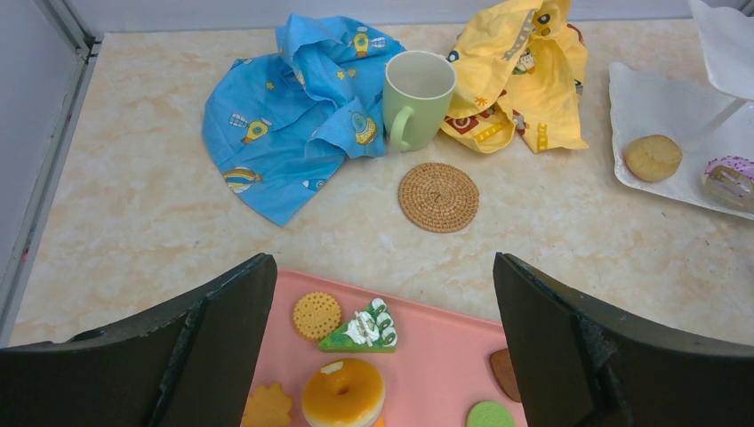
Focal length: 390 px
If this image were displayed mirrored, would the part of the yellow cloth seen at (517, 57) show up on the left or right half?
Left
If an object at the centre and the yellow cloth seen at (517, 57) were listed from left to right, would the yellow cloth seen at (517, 57) be listed before or after the centre object?
After
